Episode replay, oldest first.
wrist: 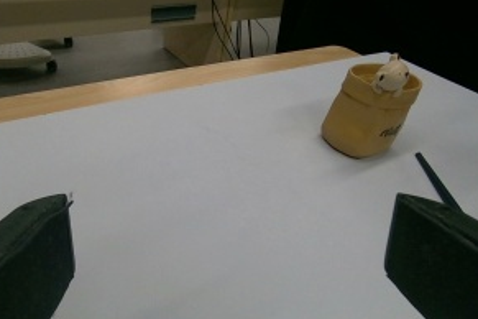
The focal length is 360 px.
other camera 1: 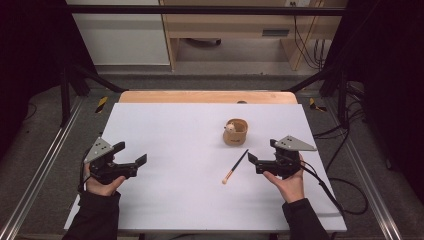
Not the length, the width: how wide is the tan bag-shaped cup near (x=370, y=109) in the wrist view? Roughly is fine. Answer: ~7 cm
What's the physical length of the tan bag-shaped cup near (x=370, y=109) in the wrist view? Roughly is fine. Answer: ~10 cm
